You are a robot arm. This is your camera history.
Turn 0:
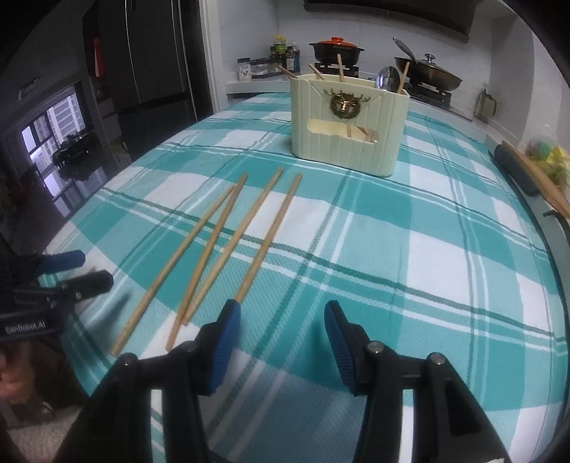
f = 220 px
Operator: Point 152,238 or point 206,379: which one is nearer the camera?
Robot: point 206,379
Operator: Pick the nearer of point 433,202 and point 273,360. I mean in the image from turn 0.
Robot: point 273,360
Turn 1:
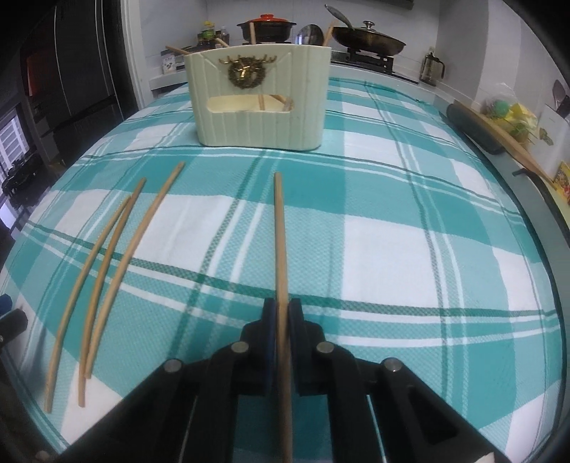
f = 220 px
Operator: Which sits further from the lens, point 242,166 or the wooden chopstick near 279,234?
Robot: point 242,166
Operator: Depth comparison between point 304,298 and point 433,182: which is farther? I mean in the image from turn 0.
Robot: point 433,182
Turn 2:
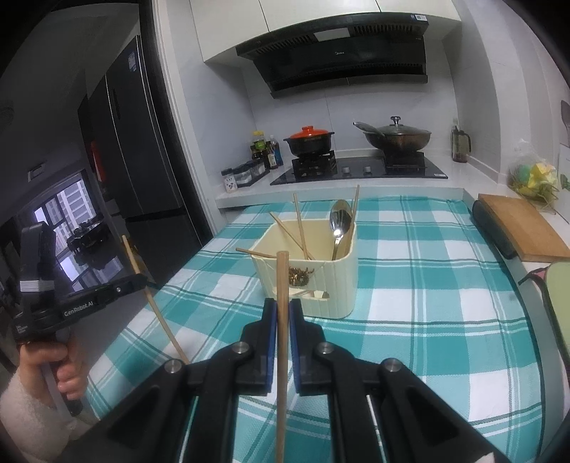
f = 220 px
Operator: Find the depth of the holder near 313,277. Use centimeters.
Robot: 31.2
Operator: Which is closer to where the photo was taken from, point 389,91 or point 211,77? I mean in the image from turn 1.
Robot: point 211,77
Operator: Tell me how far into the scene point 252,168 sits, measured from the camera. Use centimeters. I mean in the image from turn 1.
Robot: 21.1
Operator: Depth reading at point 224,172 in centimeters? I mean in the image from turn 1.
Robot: 20.8
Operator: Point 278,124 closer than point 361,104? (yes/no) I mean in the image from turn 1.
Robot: Yes.
